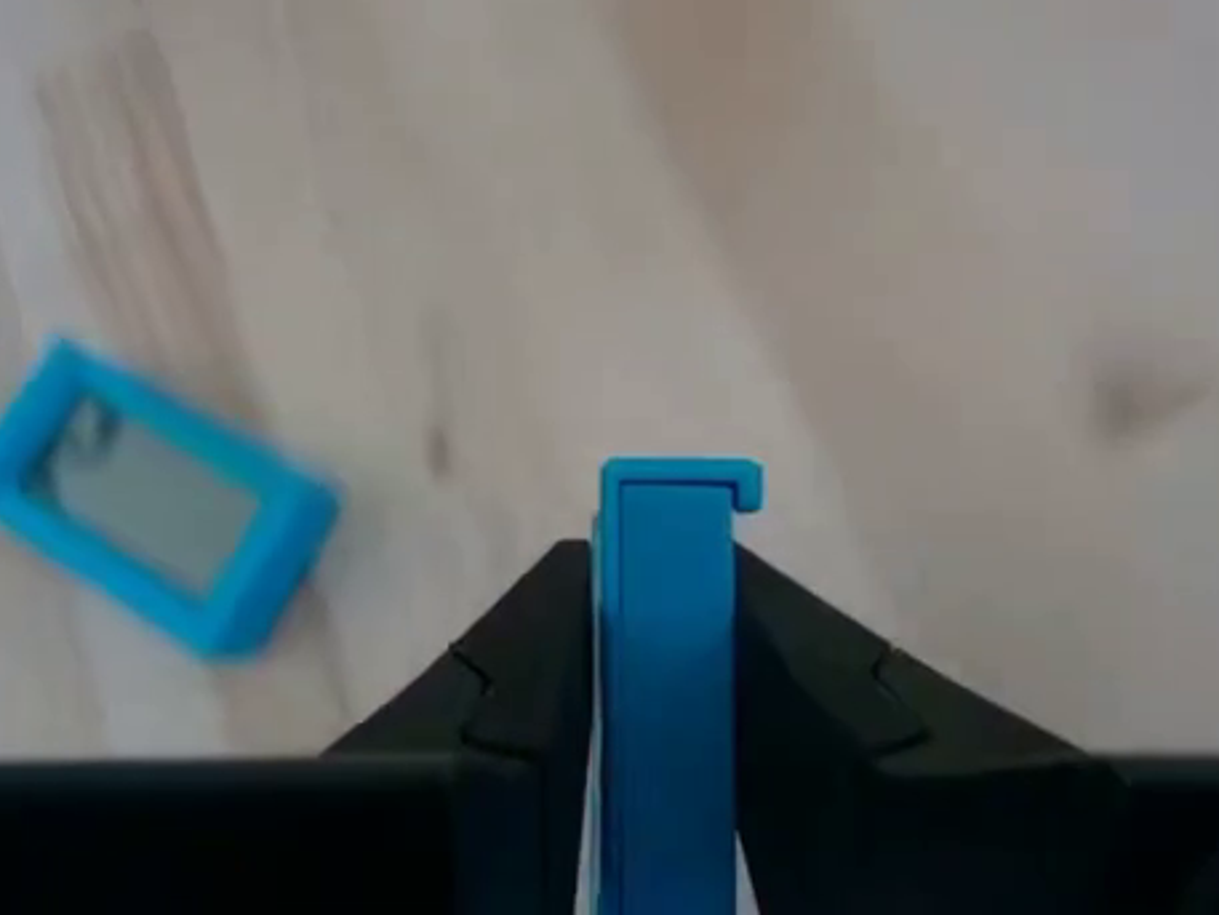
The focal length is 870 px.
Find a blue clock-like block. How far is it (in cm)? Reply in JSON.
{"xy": [222, 617], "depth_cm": 14.6}
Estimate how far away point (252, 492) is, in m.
0.155
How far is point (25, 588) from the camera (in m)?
0.169
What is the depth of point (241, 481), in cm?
15.5
